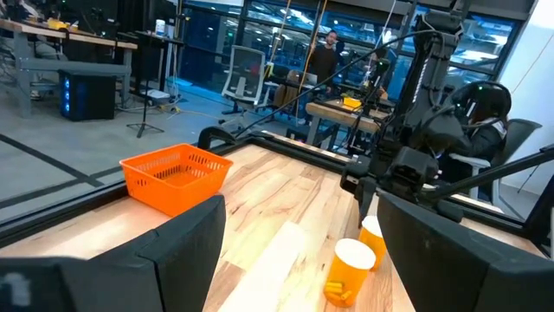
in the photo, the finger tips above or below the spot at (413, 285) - above
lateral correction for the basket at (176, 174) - left
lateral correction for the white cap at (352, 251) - right
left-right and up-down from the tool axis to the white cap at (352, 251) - right: 7 centimeters, down: 15 centimeters
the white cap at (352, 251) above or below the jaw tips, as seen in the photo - below
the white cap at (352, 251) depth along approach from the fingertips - 16 centimeters
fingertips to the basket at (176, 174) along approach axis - 37 centimeters
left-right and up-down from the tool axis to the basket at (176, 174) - left: 20 centimeters, down: 14 centimeters
